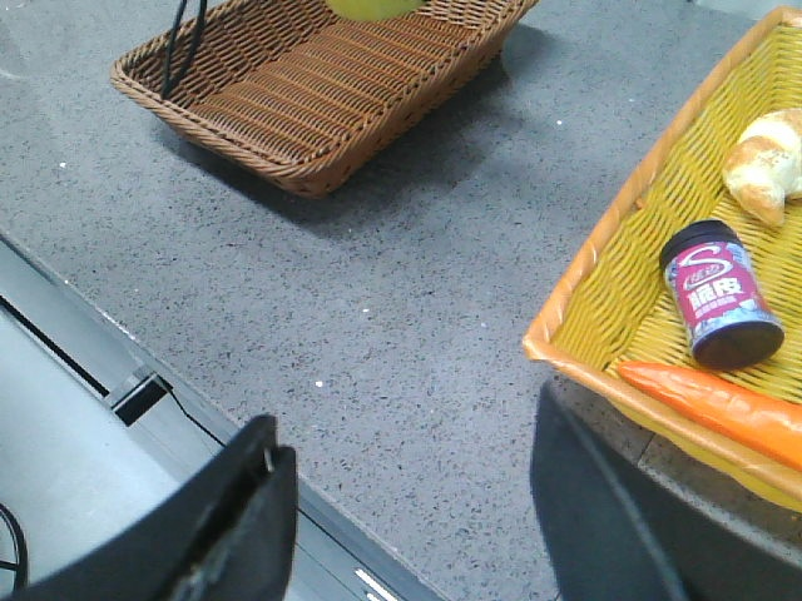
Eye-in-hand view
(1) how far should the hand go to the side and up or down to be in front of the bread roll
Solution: Right 241 millimeters; up 1 millimeter
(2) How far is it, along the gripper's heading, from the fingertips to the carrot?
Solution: 168 millimeters
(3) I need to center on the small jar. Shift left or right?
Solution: Right
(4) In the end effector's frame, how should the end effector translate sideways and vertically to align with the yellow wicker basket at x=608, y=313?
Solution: Right 119 millimeters; down 72 millimeters
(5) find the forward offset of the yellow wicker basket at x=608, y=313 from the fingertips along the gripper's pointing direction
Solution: 237 millimeters
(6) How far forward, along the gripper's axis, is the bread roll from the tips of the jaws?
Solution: 324 millimeters
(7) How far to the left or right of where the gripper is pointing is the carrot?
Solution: Right 176 millimeters
